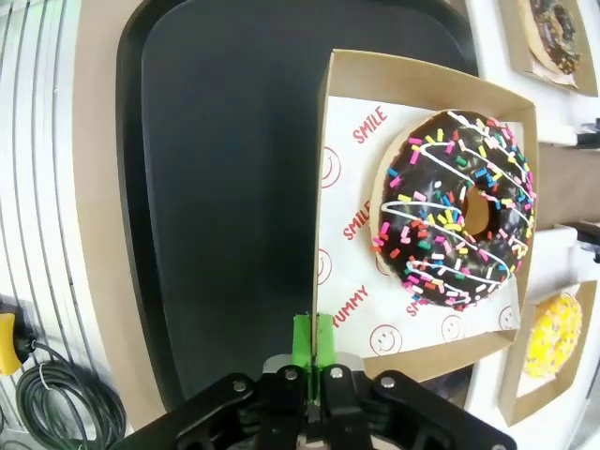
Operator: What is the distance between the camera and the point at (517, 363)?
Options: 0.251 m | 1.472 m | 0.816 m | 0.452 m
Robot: 0.251 m
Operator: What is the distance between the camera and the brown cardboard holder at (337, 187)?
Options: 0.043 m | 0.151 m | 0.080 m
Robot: 0.151 m
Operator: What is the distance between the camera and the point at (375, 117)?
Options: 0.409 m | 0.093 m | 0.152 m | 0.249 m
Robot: 0.152 m
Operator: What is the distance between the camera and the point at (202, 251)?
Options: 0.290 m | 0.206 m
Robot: 0.206 m
